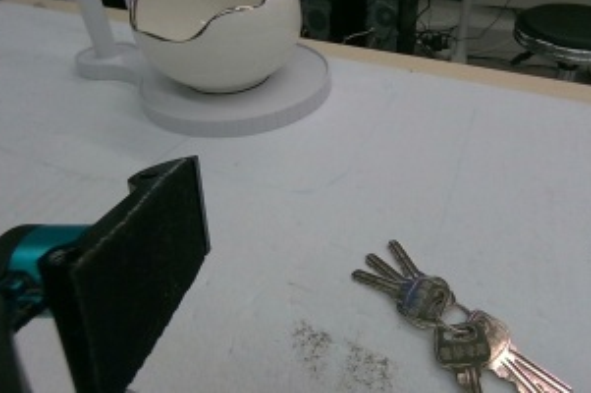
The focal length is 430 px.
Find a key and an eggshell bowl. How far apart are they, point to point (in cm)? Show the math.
Key: pixel (460, 338), depth ≈ 19.4 cm
Eggshell bowl: pixel (232, 56), depth ≈ 31.2 cm
Offset across the image ≈ 20.9 cm
Depth offset = 31.2 - 19.4 = 11.8 cm
Straight-line distance = √(offset across the image² + depth offset²) = √(20.9² + 11.8²) = 24.0 cm
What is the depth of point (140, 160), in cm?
30.5
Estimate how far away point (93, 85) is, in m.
0.395
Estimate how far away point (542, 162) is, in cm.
30.6
